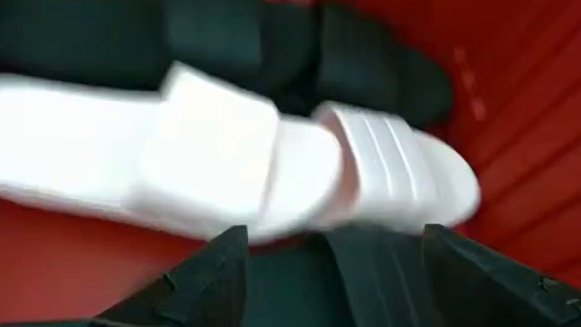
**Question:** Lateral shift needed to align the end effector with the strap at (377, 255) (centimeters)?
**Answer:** 3.7 cm to the right

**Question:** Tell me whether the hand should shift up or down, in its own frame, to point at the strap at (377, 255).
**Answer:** down

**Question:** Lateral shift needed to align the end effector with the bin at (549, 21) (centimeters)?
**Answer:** 15.8 cm to the right

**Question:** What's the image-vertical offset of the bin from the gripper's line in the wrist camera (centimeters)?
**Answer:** 5.8 cm up

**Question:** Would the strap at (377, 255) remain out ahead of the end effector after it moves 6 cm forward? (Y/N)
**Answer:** Y

